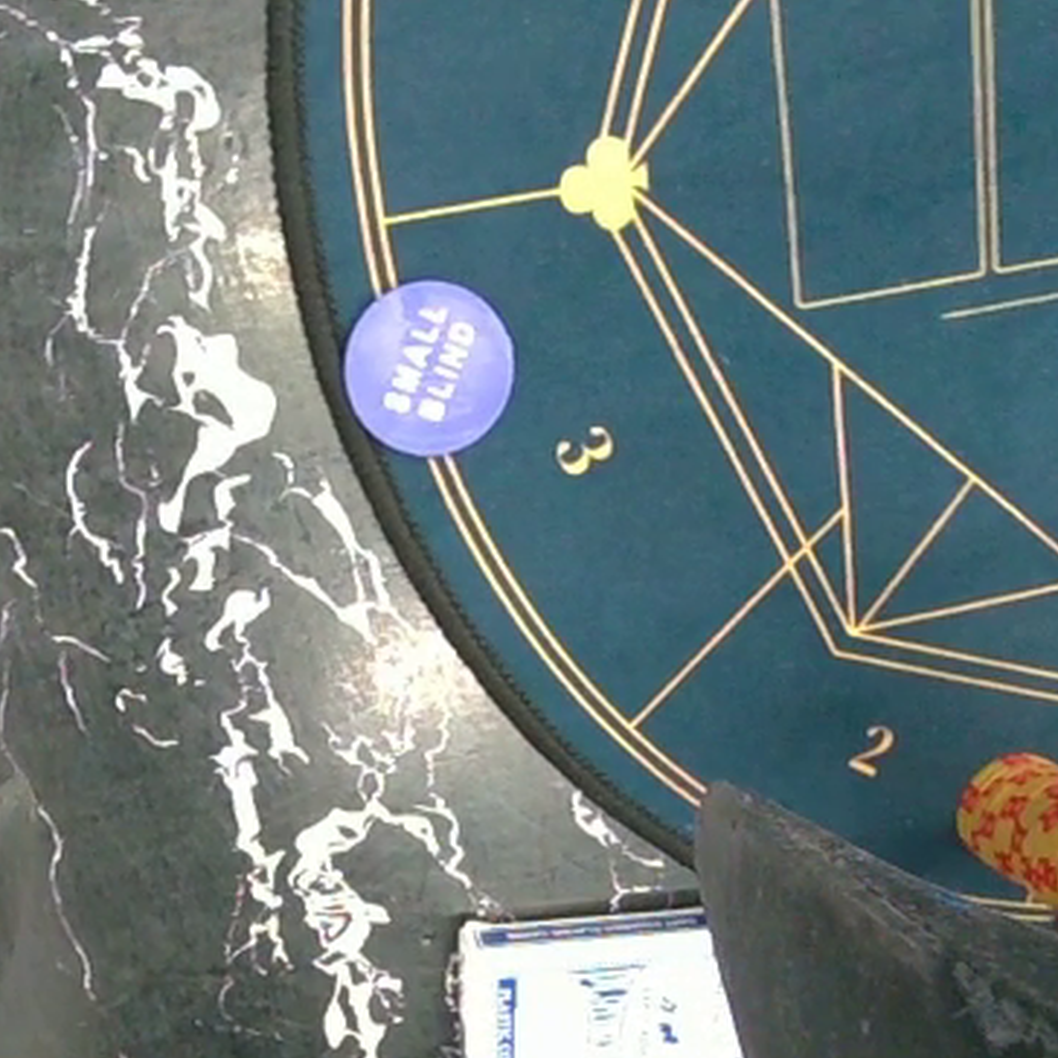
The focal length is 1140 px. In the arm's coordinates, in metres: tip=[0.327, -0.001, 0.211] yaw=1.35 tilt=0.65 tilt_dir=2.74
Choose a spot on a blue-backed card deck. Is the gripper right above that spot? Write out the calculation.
Blue-backed card deck: at (594, 1015)
Where the gripper would land: (273, 576)
Gap right in the image ≈ 0.102 m
Gap up in the image ≈ -0.142 m
Image right, in the arm's axes = (cos(yaw), sin(yaw)) = (cos(1.35), sin(1.35)) = (0.219, 0.976)
Image up, in the arm's axes = (-sin(yaw), cos(yaw)) = (-0.976, 0.219)
Move = gap right · image right + gap up · image up = 0.102 · (0.219, 0.976) + (-0.142) · (-0.976, 0.219) = (0.161, 0.068) m
Goal = tip + move = (0.327, -0.001) + (0.161, 0.068) = (0.488, 0.067) m
Distance to move = √(0.161² + 0.068²) = 0.175 m
Lined up (within 0.02 m)? 0.175 ≥ 0.02, so no
